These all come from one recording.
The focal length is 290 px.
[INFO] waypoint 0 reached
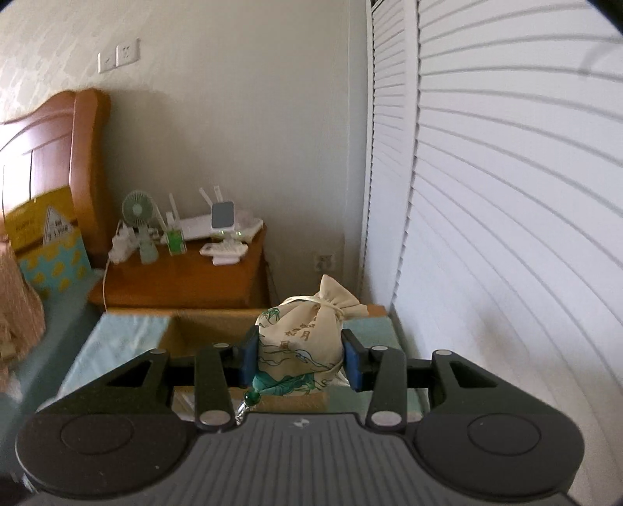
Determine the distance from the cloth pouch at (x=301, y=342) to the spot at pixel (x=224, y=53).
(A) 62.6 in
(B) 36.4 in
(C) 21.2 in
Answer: (B)
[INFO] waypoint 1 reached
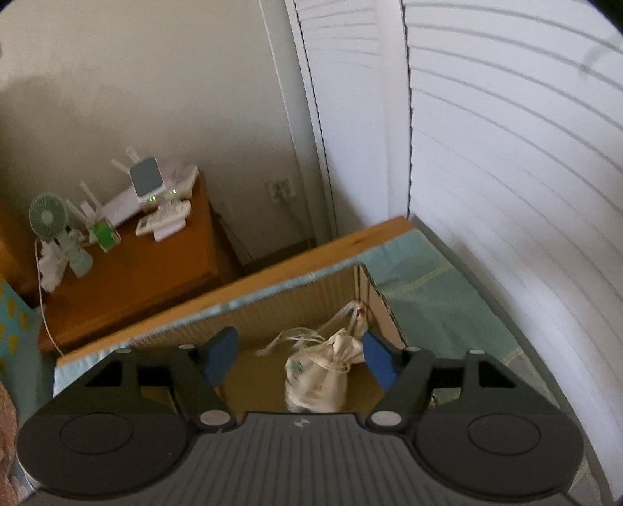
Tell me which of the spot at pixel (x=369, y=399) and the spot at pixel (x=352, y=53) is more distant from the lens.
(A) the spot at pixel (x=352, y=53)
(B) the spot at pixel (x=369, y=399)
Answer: (A)
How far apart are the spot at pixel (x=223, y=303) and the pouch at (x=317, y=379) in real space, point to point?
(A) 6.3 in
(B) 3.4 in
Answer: (A)
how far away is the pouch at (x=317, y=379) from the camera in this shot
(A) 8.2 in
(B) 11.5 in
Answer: (A)
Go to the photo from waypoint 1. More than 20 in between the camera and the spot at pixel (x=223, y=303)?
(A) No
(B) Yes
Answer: (A)
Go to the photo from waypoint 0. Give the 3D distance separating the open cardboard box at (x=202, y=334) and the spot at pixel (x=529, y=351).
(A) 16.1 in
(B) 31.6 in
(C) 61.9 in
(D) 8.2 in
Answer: (A)
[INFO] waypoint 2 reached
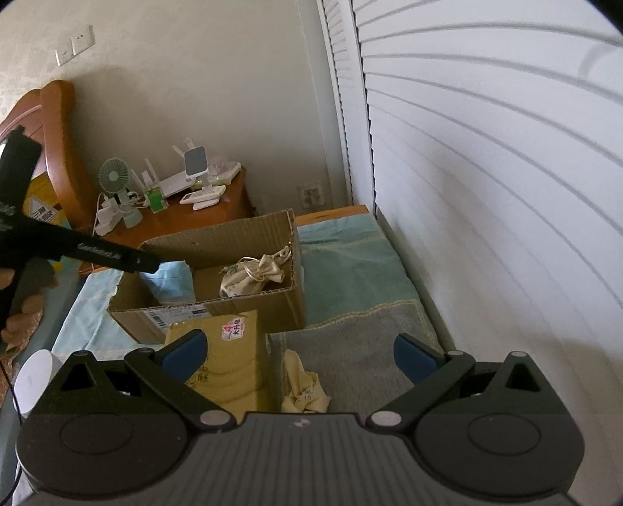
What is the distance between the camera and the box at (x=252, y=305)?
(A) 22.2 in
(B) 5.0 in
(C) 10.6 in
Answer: (C)
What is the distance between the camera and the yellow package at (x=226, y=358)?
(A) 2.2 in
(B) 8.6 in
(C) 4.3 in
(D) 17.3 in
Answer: (B)
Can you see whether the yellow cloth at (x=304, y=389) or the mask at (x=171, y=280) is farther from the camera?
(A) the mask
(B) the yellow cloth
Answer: (A)
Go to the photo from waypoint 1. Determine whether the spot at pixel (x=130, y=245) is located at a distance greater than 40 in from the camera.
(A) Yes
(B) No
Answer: (B)
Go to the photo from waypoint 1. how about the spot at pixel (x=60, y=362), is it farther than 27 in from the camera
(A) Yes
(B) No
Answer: (B)
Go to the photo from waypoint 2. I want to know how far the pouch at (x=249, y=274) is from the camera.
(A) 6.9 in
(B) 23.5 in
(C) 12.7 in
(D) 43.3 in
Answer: (C)
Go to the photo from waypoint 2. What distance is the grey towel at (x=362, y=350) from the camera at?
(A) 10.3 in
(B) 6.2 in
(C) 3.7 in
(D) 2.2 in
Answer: (A)
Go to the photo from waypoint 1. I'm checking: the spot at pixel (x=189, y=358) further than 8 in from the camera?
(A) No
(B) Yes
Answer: (A)
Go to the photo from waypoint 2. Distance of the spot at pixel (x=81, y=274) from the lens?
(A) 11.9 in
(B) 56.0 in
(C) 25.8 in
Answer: (C)
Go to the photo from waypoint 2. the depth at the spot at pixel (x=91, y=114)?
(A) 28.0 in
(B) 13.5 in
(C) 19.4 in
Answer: (A)
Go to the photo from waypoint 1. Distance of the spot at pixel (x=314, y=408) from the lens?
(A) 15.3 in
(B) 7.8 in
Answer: (B)
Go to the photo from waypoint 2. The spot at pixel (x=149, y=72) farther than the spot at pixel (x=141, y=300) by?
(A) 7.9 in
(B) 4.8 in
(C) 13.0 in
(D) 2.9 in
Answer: (C)
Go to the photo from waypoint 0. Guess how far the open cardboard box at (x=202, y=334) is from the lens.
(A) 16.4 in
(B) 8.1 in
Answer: (A)
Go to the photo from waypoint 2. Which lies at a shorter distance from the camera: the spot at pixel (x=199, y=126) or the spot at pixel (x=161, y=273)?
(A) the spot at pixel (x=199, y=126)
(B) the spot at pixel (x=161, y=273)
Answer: (B)
